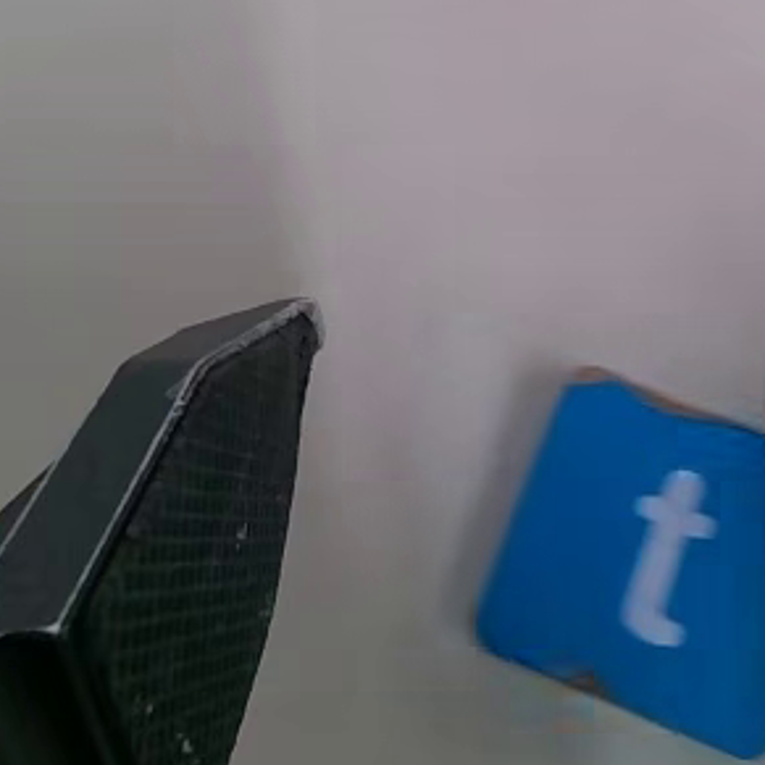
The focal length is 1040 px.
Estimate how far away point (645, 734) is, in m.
0.107
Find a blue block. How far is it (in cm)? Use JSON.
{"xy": [658, 566], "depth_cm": 10.0}
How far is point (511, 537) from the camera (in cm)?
10.3
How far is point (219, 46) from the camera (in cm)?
13.0
